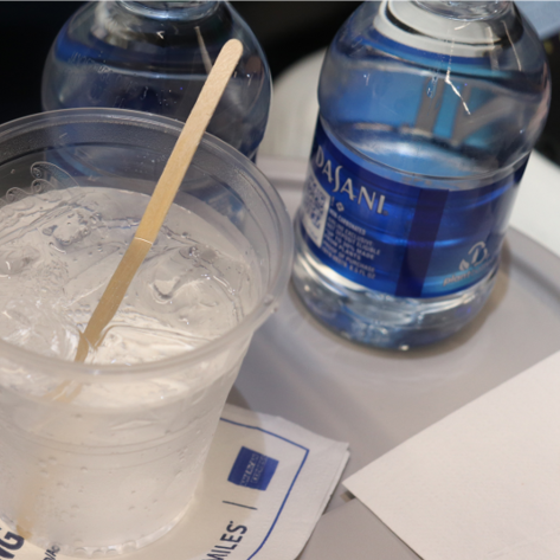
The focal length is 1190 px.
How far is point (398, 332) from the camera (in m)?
0.366
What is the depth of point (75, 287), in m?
0.308
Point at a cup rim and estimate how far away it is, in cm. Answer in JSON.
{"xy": [88, 367], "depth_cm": 25.0}
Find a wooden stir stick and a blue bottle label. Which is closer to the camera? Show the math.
Wooden stir stick: pixel (160, 198), depth: about 27.8 cm
Blue bottle label: pixel (401, 226), depth: about 33.2 cm
Comparison: 27.8 < 33.2
Closer: wooden stir stick
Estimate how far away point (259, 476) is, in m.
0.323
